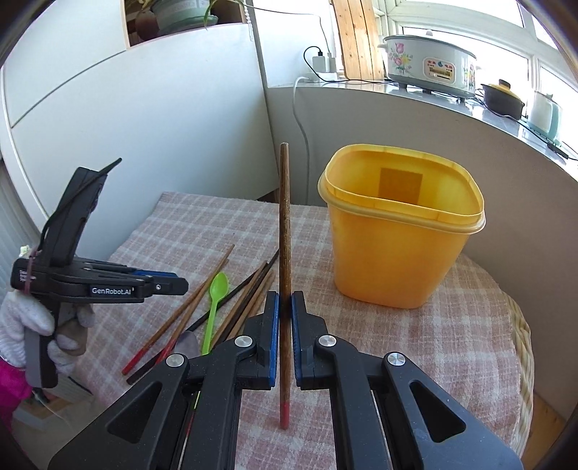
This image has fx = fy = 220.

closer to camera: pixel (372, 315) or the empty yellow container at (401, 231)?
The empty yellow container at (401, 231).
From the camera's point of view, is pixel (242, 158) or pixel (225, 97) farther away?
Pixel (242, 158).
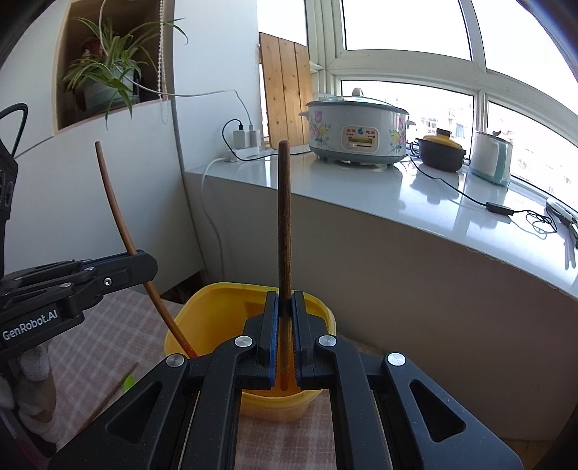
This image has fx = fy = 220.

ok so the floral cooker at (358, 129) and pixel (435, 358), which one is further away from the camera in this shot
The floral cooker at (358, 129).
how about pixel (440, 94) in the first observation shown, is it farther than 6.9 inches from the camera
Yes.
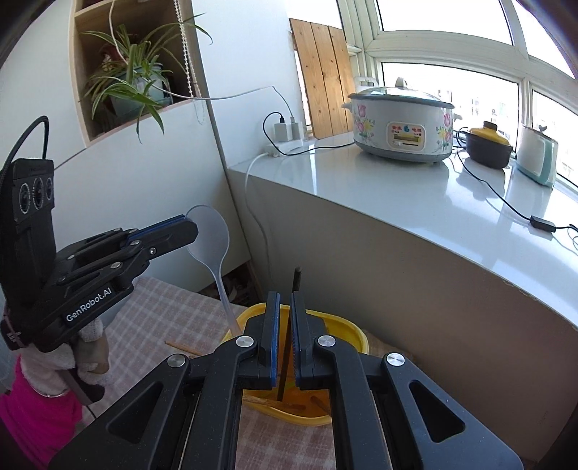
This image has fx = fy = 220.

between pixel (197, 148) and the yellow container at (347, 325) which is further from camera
Pixel (197, 148).
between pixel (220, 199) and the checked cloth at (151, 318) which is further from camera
Pixel (220, 199).
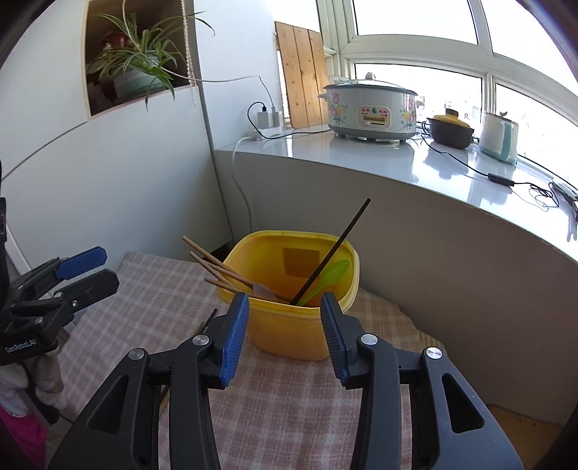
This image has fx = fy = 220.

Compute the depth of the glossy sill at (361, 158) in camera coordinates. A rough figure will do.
14 inches.
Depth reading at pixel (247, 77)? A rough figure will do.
21 inches.
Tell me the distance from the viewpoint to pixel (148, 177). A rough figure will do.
19 inches.
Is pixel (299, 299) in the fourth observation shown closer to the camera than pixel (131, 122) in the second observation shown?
Yes.
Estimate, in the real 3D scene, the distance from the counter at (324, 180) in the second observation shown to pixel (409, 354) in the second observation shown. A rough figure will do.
13 inches.
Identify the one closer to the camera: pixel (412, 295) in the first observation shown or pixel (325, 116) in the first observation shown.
Pixel (412, 295) in the first observation shown.
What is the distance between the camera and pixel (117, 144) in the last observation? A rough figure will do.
15 inches.
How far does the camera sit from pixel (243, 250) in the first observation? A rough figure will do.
12 inches.
